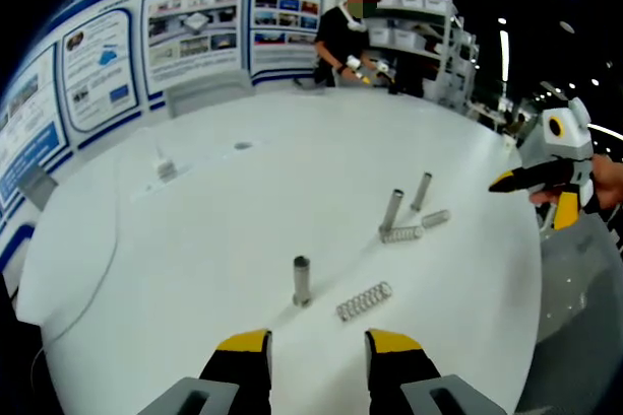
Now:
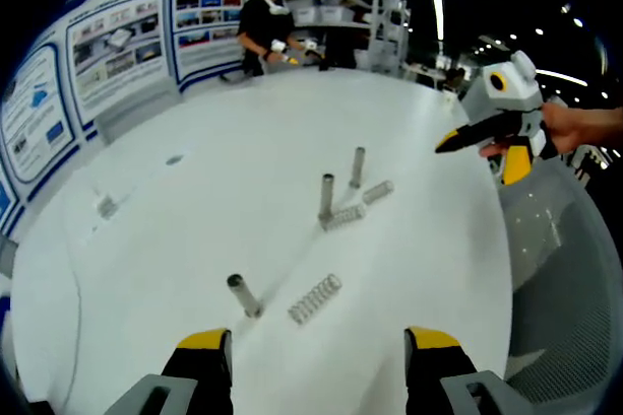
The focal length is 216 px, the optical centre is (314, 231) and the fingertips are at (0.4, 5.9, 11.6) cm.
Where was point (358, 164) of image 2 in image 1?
[422, 189]
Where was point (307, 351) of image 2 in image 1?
[346, 349]
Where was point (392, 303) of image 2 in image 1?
[431, 323]
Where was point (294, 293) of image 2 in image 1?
[346, 292]
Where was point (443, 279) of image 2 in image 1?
[478, 313]
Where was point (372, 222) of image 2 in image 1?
[426, 245]
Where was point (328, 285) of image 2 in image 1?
[379, 292]
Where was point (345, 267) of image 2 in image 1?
[397, 278]
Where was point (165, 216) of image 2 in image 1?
[227, 194]
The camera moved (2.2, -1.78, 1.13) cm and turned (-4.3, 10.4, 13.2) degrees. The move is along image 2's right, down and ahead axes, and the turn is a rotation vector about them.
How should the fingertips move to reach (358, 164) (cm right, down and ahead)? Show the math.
In image 1: (422, 189)
Lens distortion: too large to triangulate
Depth: about 26.2 cm
Right of the camera: about 5.6 cm
Down from the camera: about -8.5 cm
From the fingertips = (right, down, depth) - fingertips = (5.6, -8.5, 26.2) - (0.4, 5.9, 11.6) = (5.2, -14.4, 14.6) cm
Would the fingertips close on that exact spot? no
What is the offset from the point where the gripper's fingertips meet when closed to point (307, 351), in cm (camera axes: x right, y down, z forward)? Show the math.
In image 1: (346, 349)
Lens distortion: too large to triangulate
Depth: about 15.5 cm
Right of the camera: about -0.6 cm
Down from the camera: about 9.7 cm
From the fingertips = (right, down, depth) - fingertips = (-0.6, 9.7, 15.5) - (0.4, 5.9, 11.6) = (-1.0, 3.8, 3.9) cm
Would the fingertips close on that exact spot? no
